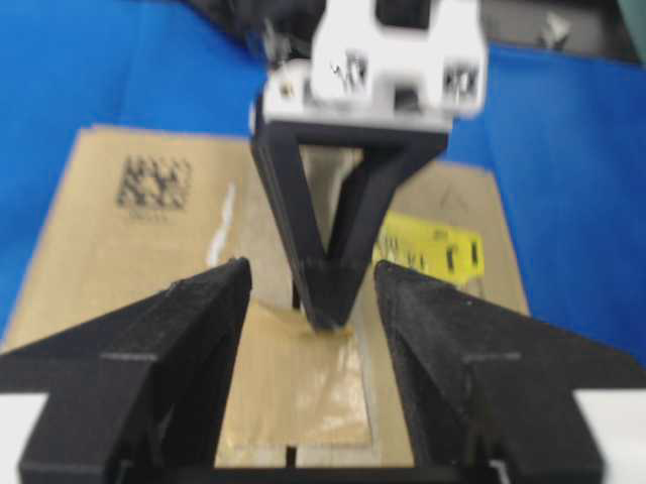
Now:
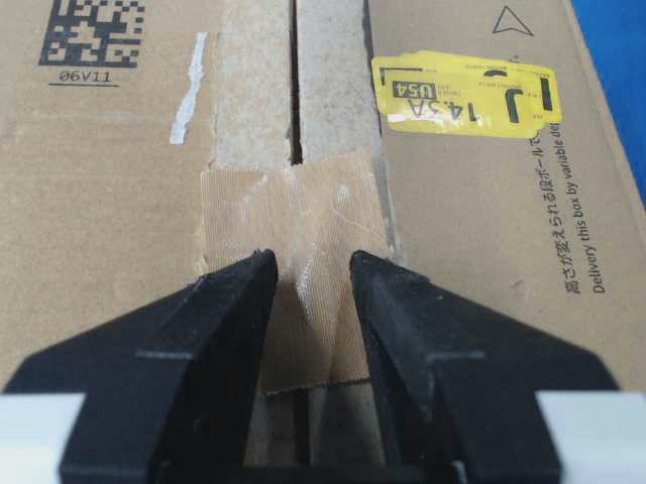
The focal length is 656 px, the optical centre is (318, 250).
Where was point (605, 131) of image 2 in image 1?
[515, 282]
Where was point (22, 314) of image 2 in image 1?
hidden
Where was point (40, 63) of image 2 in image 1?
[116, 202]
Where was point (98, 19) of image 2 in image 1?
[158, 172]
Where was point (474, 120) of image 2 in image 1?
[423, 266]
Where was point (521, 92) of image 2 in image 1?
[457, 250]
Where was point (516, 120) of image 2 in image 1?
[452, 270]
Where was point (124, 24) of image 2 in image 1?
[177, 177]
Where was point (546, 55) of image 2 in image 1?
[477, 224]
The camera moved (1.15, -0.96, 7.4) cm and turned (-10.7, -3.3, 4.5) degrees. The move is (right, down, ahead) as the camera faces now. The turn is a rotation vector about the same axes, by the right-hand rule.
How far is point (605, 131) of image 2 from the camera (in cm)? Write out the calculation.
Match in image 1: (515, 282)
Lens distortion: small
With the camera's turn undone = (515, 282) rotated by (10.7, 3.3, -4.5) degrees = (556, 141)
Disparity in x = 556 - 605 = -49 px
Pixels from centre = 556 - 318 = 238 px
Depth = (focal length * move right - pixels from centre * move ahead) / disparity = (656 * 1.15 - 238 * 7.4) / (-49) = (754.4 - 1761.2) / (-49) = -1006.8 / (-49) = 20.5 cm
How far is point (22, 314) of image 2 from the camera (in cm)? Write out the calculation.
Match in image 1: hidden, so can't triangulate
Depth by eye ~ 16.4 cm
